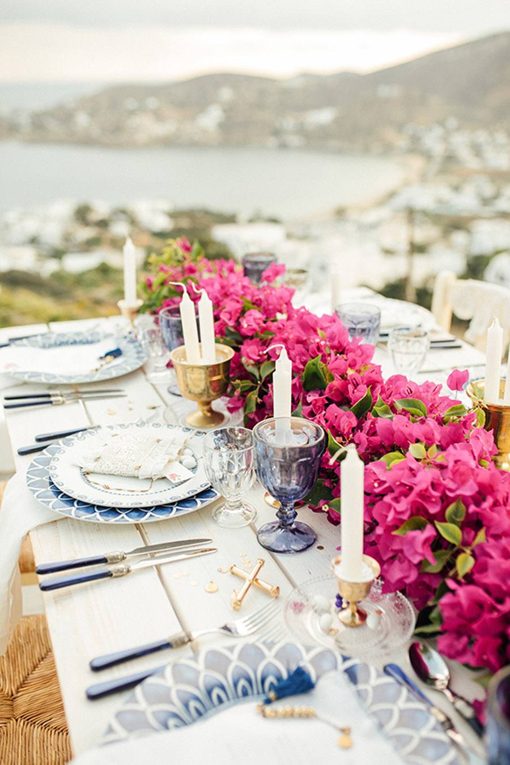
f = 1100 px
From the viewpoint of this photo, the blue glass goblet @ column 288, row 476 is 1.31 m away.
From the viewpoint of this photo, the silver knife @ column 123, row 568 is 1.31 m away.
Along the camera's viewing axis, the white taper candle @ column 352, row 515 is 1.15 m out.
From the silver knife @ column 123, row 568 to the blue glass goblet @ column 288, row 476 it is 0.22 m.
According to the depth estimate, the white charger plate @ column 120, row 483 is 1.48 m from the camera.
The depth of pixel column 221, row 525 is 1.42 m.
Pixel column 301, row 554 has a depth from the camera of 1.36 m.
